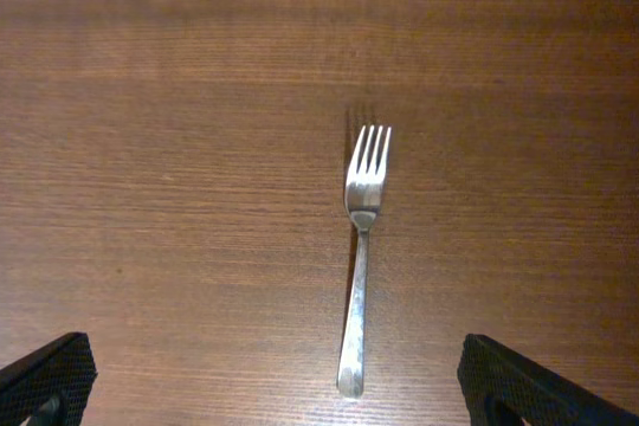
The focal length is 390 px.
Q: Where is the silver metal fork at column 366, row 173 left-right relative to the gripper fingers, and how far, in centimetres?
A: 6.2 centimetres to the right
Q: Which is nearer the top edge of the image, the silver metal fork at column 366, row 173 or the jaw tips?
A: the silver metal fork at column 366, row 173
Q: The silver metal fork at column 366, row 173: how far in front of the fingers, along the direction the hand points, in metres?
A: approximately 0.176 metres
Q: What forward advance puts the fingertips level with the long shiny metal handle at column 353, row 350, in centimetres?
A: approximately 13.3 centimetres
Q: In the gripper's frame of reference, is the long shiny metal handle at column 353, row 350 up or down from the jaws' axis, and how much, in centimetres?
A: 13.0 centimetres down
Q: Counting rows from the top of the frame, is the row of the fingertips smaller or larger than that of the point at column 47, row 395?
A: smaller
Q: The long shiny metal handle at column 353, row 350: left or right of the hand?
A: right
